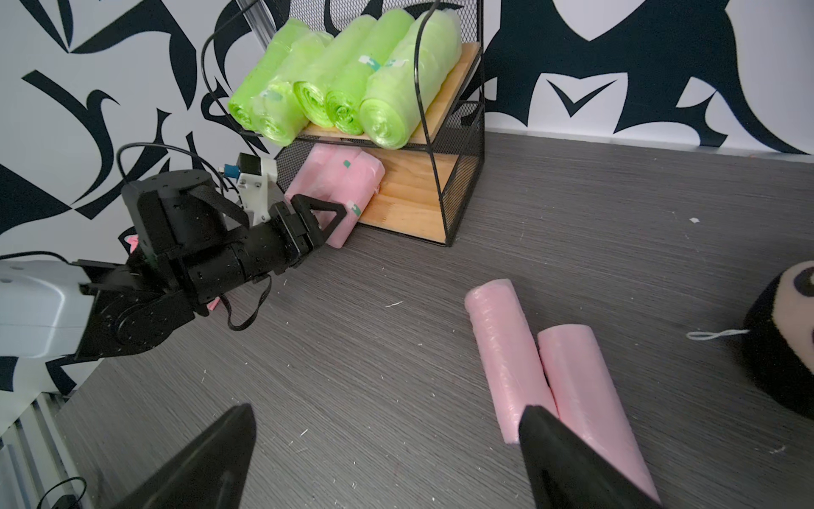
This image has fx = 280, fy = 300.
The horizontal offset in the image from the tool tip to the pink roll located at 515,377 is 11.0 cm right.
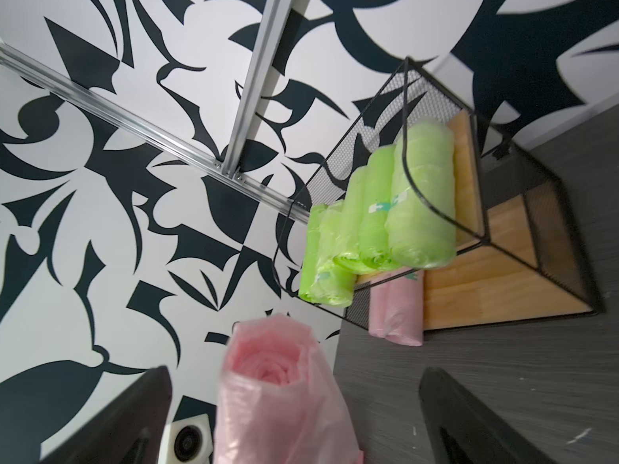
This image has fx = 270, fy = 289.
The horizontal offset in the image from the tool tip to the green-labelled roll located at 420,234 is 9.6 cm right.
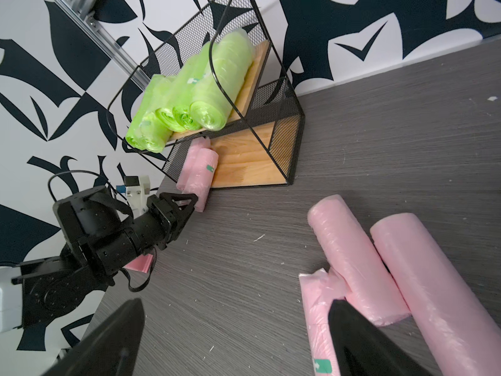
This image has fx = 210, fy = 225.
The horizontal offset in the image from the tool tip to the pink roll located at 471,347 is 17.4 cm right.
